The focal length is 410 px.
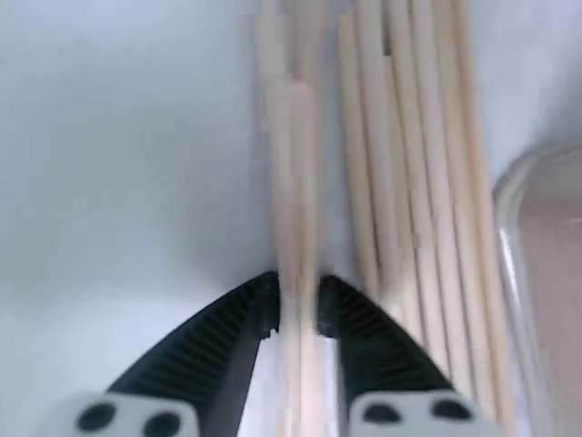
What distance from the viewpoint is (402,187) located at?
137 millimetres

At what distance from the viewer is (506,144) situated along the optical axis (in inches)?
5.45

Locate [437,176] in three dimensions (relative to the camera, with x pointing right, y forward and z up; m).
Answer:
(0.046, 0.136, 0.014)

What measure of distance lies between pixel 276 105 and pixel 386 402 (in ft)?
0.289

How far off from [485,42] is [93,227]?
0.136m

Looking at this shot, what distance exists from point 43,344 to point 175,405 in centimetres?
8.9

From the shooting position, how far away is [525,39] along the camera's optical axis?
0.427 ft

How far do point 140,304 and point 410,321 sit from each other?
9.4 cm

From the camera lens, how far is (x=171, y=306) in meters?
0.139

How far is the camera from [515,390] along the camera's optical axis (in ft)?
0.514

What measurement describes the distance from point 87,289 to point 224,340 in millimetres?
62

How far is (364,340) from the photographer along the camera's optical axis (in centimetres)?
10.0

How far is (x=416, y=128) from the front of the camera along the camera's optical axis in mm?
132

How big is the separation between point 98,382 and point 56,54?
0.106m

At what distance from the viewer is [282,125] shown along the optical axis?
12.8 centimetres

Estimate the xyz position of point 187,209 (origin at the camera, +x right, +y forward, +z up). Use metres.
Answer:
(-0.036, 0.131, 0.003)

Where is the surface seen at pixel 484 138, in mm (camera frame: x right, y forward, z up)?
(60, 135, 26)

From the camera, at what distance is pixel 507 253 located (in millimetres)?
145
